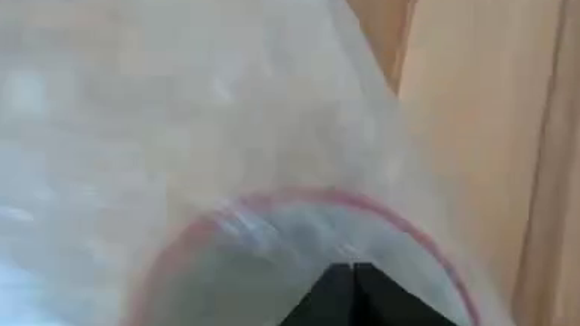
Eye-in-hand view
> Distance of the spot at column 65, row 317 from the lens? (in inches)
8.4 in
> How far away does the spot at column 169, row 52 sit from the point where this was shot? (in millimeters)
249 mm
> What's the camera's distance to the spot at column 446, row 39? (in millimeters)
249 mm
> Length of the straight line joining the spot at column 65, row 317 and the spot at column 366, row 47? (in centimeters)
18.7 cm
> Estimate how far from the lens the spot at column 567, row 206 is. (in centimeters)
22.7 cm
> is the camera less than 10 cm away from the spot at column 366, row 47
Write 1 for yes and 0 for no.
0
